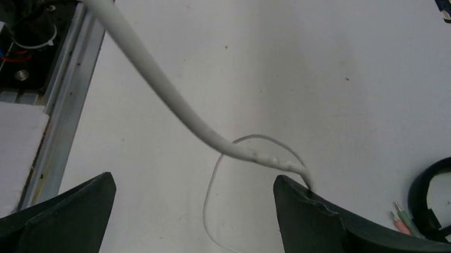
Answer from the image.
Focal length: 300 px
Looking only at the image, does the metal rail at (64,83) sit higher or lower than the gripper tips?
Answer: higher
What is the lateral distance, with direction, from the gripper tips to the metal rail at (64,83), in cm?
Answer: 21.2 centimeters left
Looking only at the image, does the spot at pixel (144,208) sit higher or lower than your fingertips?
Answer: lower
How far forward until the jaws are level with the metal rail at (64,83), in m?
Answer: ~0.283 meters
